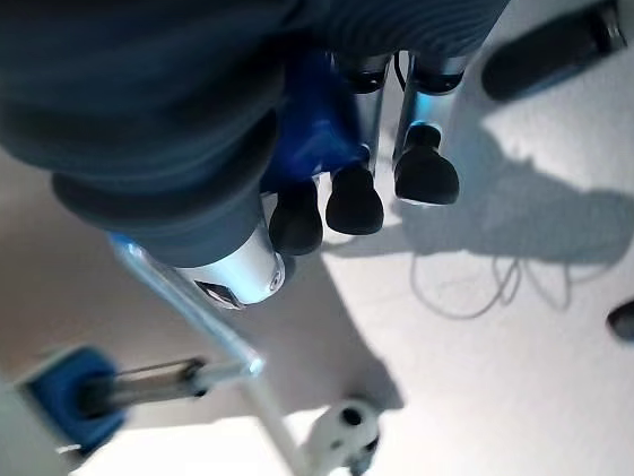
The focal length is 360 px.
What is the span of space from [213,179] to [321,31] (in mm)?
45

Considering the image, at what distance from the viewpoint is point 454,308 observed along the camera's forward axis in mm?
569

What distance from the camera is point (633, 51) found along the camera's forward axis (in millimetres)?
401

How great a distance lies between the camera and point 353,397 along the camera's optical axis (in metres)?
0.68

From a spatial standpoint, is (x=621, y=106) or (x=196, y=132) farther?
(x=621, y=106)

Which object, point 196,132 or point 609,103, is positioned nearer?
point 196,132

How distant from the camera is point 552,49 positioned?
41.3 cm

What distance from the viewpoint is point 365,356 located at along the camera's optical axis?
0.64 metres

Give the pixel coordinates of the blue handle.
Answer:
(313, 138)

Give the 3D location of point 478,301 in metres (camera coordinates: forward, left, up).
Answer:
(0.555, -0.250, -0.098)

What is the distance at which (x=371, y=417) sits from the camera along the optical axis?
23.67 inches

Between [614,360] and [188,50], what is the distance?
68.1 centimetres

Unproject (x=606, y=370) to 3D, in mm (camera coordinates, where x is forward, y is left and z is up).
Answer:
(529, -427, -196)

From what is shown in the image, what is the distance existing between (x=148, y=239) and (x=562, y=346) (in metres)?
0.64

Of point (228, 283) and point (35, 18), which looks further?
point (228, 283)

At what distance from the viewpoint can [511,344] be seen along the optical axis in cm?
56.2

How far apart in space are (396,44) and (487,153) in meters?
0.46

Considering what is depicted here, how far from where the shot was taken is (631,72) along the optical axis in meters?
0.41
